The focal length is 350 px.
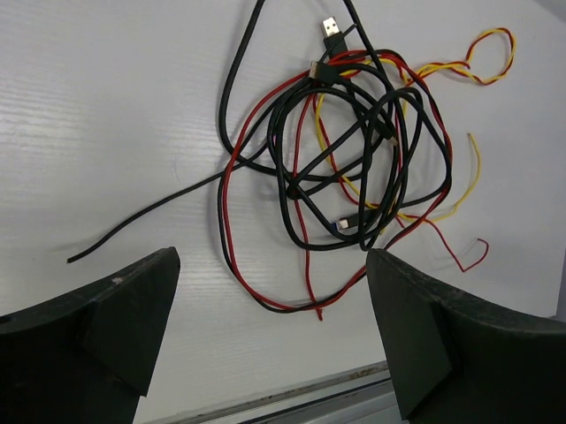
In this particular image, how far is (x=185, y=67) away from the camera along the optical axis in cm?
23.7

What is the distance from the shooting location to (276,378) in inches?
12.15

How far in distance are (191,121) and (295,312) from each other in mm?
183

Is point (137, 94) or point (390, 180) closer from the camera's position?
point (137, 94)

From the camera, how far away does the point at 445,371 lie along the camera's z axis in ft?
0.260

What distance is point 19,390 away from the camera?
6.3 centimetres

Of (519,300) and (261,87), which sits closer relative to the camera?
(261,87)

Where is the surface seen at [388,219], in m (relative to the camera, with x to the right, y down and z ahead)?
(0.099, 0.002, 0.333)

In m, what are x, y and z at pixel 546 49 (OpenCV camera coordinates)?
(0.368, -0.237, 0.483)

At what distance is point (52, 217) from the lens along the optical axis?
208mm

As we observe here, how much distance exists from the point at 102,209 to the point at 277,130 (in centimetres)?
13.6

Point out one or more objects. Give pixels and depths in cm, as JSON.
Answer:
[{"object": "USB plug", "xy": [330, 26], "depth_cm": 28.8}]

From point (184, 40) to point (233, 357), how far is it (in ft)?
0.797

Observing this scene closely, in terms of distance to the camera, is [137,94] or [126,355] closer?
[126,355]

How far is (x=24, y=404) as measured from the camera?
0.065m

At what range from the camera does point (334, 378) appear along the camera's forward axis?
34.6 cm

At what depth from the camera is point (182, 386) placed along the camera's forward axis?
26.4cm

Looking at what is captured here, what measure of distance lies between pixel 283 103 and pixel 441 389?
8.97 inches
